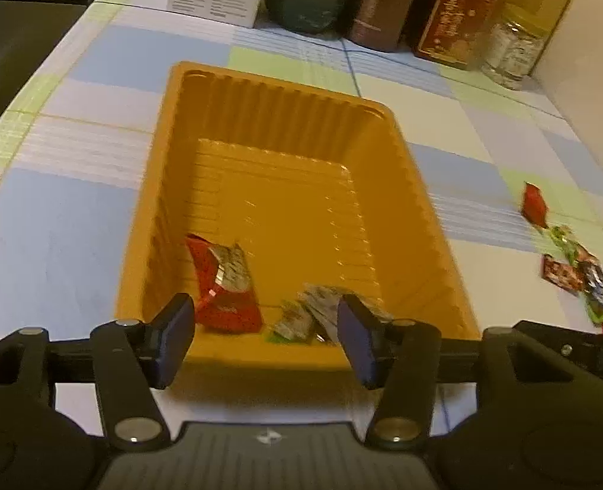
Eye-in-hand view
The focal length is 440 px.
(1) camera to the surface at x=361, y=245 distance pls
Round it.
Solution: It's roughly 38 cm from the lens.
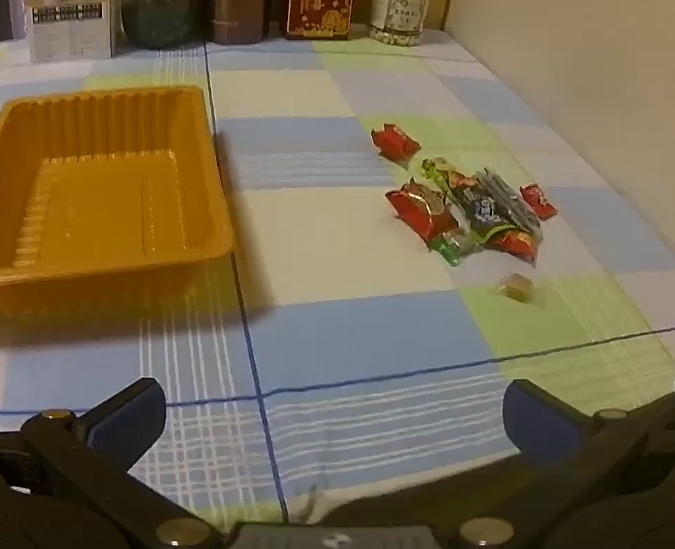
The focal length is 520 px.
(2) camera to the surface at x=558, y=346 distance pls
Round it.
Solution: It's roughly 39 cm from the lens.
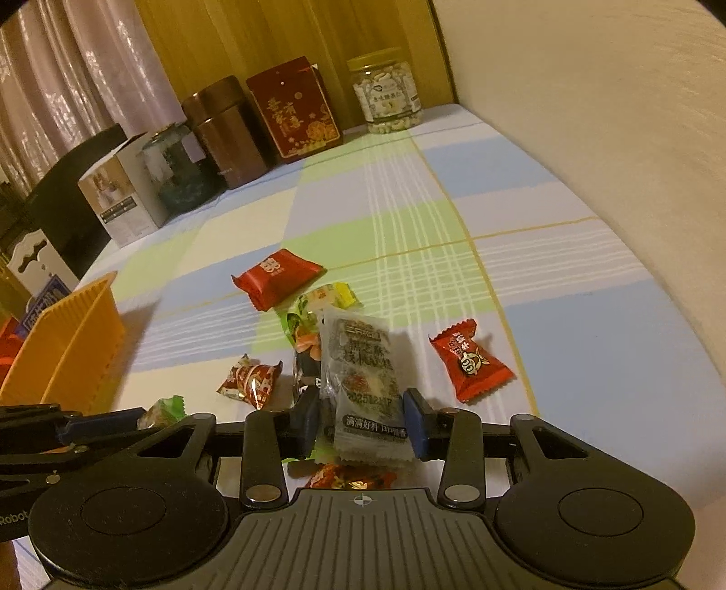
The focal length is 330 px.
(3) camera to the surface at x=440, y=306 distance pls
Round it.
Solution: It's roughly 22 cm from the lens.
